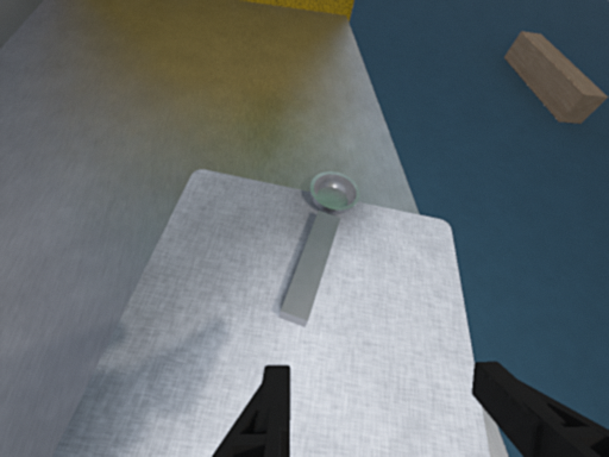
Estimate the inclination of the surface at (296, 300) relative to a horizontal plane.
0°
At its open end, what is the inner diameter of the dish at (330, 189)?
6 cm
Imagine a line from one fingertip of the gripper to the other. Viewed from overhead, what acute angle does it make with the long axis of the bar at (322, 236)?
71°
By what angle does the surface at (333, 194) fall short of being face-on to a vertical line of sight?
1°
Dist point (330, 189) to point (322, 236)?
9 cm
